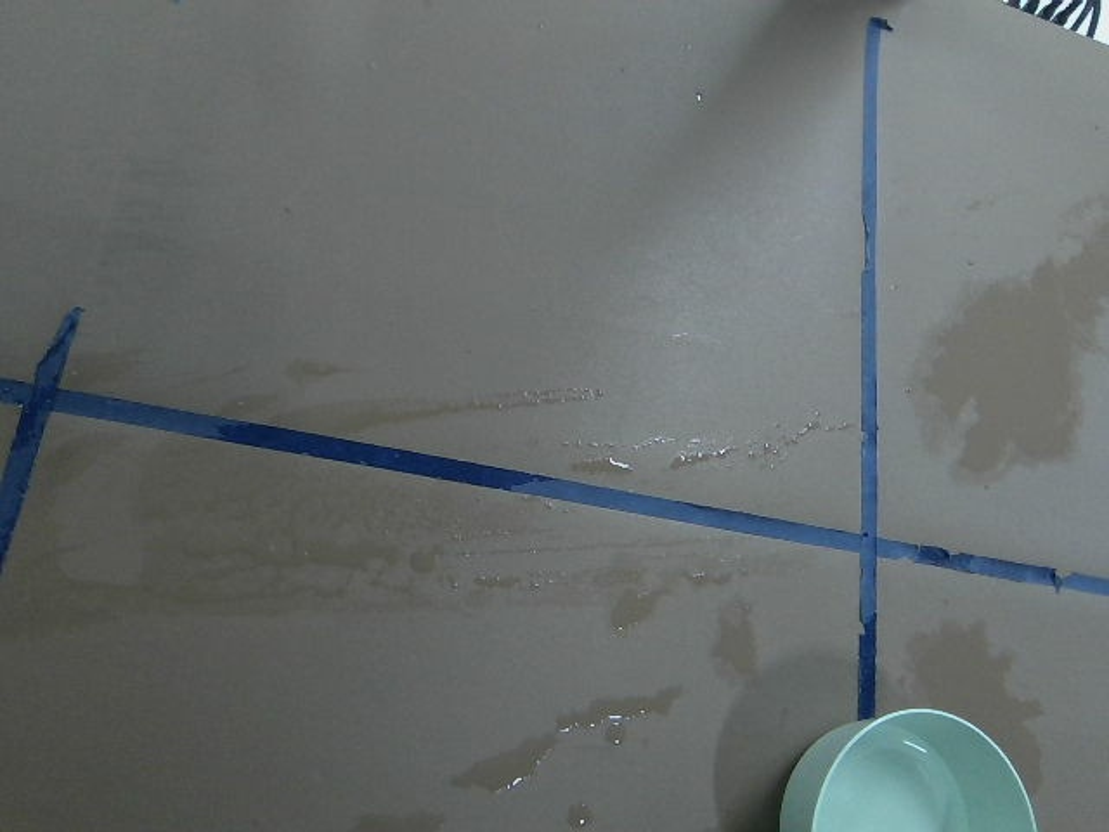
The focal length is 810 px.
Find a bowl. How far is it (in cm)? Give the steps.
Pixel: (910, 784)
Edges: (792, 770), (1016, 770)
Size in the image = 1016 - 792 = 224 px
Physical size ≈ 10.3 cm
Depth = focal length × physical size / size in the image = 810 × 10.3 / 224 = 37.2 cm
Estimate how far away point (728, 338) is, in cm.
43.2
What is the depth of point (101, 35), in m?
0.371
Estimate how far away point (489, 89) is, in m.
0.424
